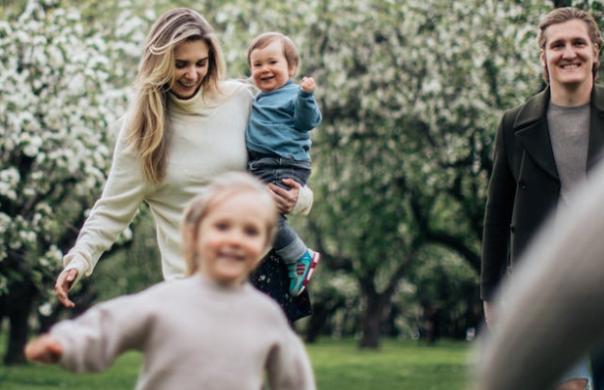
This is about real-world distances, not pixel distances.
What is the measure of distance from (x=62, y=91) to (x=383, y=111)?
21.2 ft

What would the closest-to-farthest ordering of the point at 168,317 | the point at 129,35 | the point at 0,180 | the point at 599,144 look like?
1. the point at 168,317
2. the point at 599,144
3. the point at 0,180
4. the point at 129,35

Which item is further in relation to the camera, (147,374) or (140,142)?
(140,142)

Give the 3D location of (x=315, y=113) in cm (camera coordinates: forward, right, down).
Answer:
(475, 6, -37)

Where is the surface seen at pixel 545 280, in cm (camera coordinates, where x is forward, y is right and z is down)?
(140, 33, 12)

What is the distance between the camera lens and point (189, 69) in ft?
14.8

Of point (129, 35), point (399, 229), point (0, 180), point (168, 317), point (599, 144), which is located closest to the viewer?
point (168, 317)

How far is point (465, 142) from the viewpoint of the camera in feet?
60.3

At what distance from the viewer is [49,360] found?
2.60 meters

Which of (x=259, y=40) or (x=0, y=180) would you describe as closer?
(x=259, y=40)

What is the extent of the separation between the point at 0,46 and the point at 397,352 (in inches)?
957

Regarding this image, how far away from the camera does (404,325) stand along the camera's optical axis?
174 feet

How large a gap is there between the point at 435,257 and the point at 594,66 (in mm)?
30210

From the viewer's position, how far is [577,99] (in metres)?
4.66

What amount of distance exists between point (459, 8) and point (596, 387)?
41.9ft

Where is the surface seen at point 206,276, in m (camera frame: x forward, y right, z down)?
(2.88, -0.27, 0.23)

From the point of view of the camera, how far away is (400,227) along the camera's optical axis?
26.1 metres

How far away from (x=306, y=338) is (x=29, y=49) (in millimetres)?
33454

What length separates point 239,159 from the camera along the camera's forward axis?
462 centimetres

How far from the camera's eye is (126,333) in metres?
2.78

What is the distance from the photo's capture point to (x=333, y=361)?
27562mm

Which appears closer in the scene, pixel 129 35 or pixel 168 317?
pixel 168 317

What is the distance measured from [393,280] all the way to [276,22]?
1721cm
